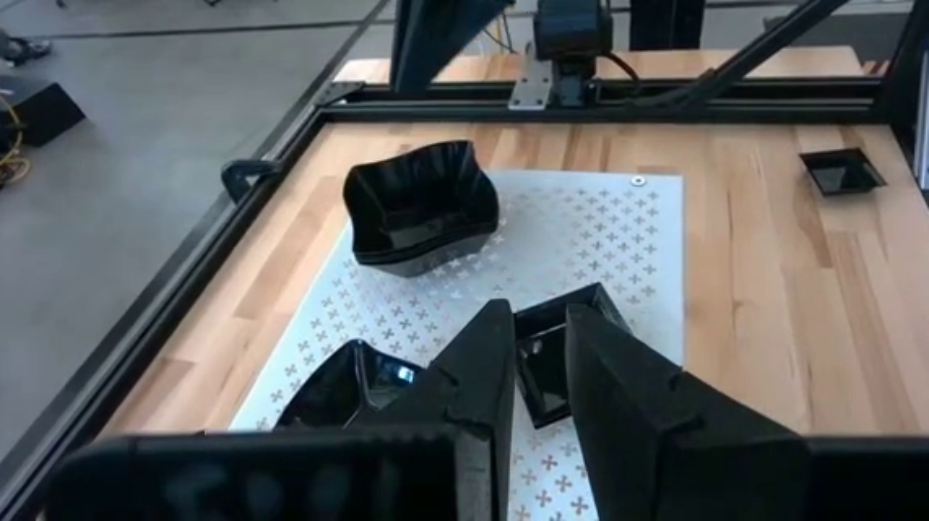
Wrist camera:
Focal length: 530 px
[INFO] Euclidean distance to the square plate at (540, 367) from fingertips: 16.0 centimetres
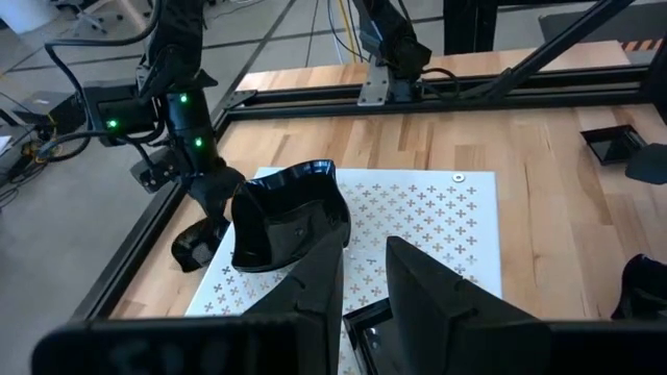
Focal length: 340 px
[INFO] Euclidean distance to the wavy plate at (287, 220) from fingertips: 19.2 centimetres
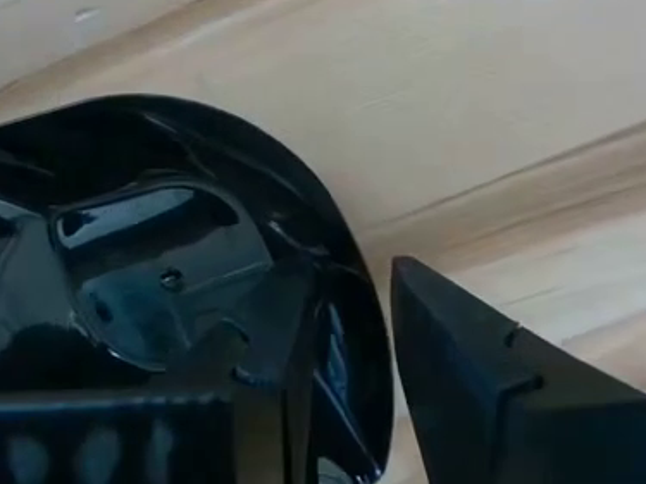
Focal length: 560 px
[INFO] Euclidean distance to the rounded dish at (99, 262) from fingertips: 5.3 centimetres
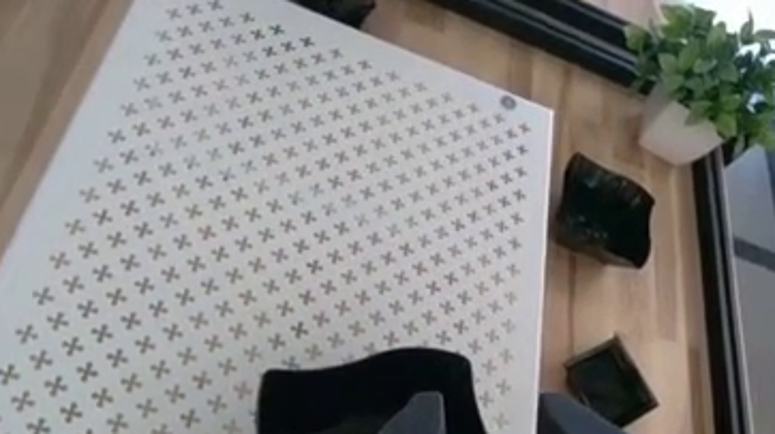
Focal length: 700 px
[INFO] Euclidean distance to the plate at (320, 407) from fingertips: 15.4 centimetres
